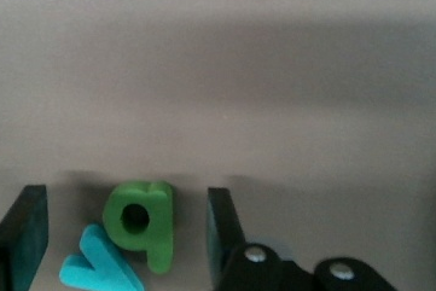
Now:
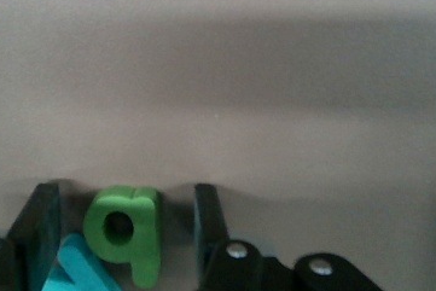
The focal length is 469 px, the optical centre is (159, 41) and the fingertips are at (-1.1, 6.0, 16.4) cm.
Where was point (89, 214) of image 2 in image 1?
[109, 205]
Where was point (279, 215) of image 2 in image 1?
[283, 208]
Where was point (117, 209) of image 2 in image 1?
[134, 201]
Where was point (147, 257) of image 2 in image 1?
[162, 246]
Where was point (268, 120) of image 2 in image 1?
[273, 120]
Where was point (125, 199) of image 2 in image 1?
[141, 193]
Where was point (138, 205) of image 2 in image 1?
[153, 198]
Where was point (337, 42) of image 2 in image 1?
[335, 50]
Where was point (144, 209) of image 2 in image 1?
[158, 202]
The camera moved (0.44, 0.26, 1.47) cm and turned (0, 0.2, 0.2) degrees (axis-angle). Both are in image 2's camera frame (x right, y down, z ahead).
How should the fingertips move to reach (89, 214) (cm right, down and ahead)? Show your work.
Same point in image 1: (109, 205)
Lens distortion: small
Without the rotation = (109, 205) rotated by (0, -0.2, -0.2) degrees = (108, 205)
Disparity in x = 108 − 89 = 19 px
Pixels from centre = 108 − 159 = -51 px
Depth = (focal length × move right − pixels from centre × move ahead) / disparity = (469 × 0.44 − (-51) × 1.47) / 19 = (206.36 − (-74.97)) / 19 = 281.33 / 19 = 14.8 cm
Right of the camera = (x − centre x) × depth / focal length = (89 − 159) × 14.8 / 469 = -2.2 cm
Down from the camera = (y − centre y) × depth / focal length = (214 − 41) × 14.8 / 469 = 5.5 cm
From the fingertips = (right, down, depth) − fingertips = (-2.2, 5.5, 14.8) − (-1.1, 6.0, 16.4) = (-1.1, -0.5, -1.6) cm
Would closing now pinch that exact spot? yes
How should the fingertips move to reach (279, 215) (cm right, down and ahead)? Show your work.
Same point in image 1: (283, 208)
Lens distortion: small
Without the rotation = (283, 208) rotated by (0, -0.2, -0.2) degrees = (282, 207)
Disparity in y = 207 − 215 = -8 px, too small to triangulate
Depth by eye ≈ 15.4 cm
Right of the camera = (x − centre x) × depth / focal length = (279 − 159) × 15.4 / 469 = 3.9 cm
Down from the camera = (y − centre y) × depth / focal length = (215 − 41) × 15.4 / 469 = 5.7 cm
From the fingertips = (right, down, depth) − fingertips = (3.9, 5.7, 15.4) − (-1.1, 6.0, 16.4) = (5.0, -0.3, -1.0) cm
Would closing now pinch that exact spot? no
